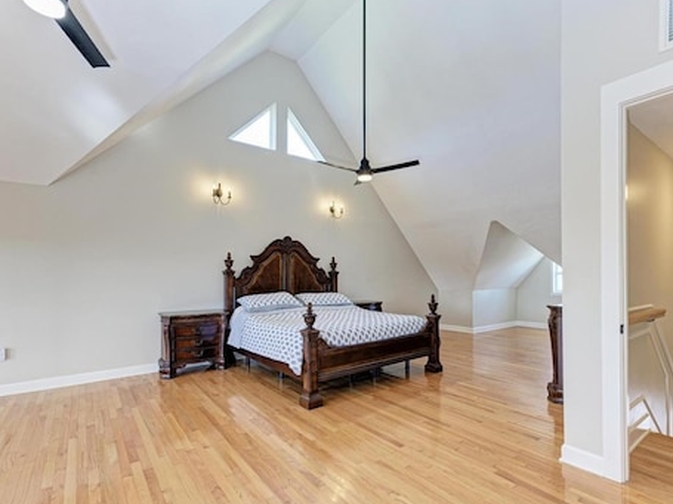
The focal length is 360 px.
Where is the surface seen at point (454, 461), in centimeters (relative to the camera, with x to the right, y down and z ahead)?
(75, 133, 220)

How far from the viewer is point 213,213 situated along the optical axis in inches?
198

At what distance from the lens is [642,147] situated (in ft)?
8.69

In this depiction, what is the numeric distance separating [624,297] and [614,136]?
90 cm

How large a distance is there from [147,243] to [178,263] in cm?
44

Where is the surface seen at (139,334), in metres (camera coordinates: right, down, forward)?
(-2.35, 1.00, 4.33)

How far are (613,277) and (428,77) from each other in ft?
11.6

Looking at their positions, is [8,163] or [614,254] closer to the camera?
[614,254]

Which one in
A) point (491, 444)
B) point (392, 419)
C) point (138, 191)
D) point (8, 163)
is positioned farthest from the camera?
point (138, 191)

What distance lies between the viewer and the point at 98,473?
212cm

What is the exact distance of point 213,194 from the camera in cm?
500

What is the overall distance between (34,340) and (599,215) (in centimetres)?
505

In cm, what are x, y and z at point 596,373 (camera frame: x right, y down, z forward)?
(153, 72, 208)

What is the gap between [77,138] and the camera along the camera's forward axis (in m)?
3.32

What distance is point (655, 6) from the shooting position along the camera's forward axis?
6.33 feet

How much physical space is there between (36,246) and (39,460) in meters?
2.42

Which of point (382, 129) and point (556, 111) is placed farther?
point (382, 129)

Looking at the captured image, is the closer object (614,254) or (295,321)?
(614,254)

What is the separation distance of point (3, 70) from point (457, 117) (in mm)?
4428

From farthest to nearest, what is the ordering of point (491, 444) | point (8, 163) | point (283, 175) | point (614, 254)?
1. point (283, 175)
2. point (8, 163)
3. point (491, 444)
4. point (614, 254)

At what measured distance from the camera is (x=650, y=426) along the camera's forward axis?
271cm

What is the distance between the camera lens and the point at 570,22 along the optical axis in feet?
7.50

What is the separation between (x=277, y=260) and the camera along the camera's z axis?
549cm
